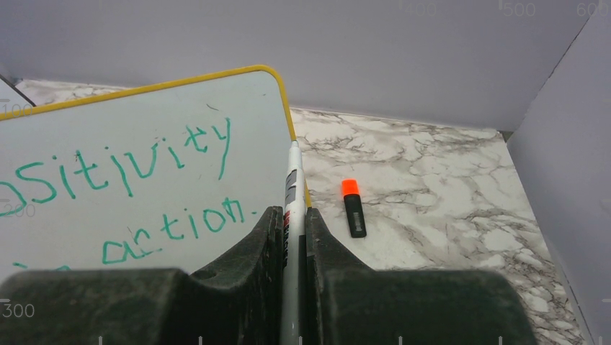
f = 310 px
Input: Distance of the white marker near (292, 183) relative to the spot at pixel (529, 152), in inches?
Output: 24.7
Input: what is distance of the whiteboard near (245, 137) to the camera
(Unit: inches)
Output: 13.3
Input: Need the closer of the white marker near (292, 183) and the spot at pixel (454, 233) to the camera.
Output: white marker near (292, 183)
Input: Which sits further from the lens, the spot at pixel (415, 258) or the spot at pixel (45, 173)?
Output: spot at pixel (415, 258)
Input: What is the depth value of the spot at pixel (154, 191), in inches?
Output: 12.5
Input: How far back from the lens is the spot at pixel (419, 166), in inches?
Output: 22.9
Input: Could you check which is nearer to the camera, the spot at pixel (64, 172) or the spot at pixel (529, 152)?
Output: spot at pixel (64, 172)
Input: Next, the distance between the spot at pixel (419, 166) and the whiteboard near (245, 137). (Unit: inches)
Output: 14.5
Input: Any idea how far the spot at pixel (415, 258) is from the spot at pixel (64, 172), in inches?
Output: 17.3
